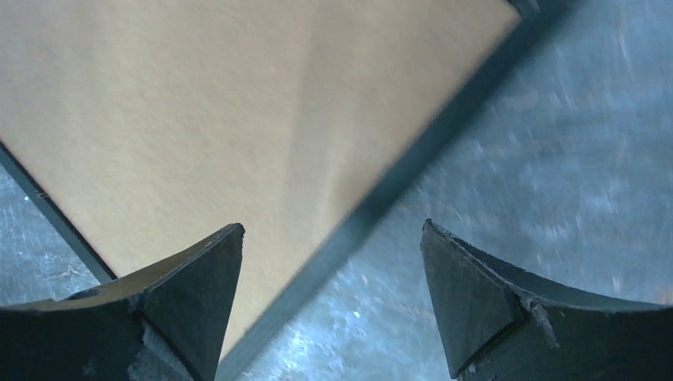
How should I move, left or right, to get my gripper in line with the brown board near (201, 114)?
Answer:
It's left for the brown board near (201, 114).
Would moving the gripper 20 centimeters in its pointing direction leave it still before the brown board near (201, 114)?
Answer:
no
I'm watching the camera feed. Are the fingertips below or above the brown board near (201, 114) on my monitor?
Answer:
In the image, the fingertips are below the brown board near (201, 114).
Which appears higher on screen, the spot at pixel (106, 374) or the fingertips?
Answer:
In the photo, the fingertips appear higher than the spot at pixel (106, 374).
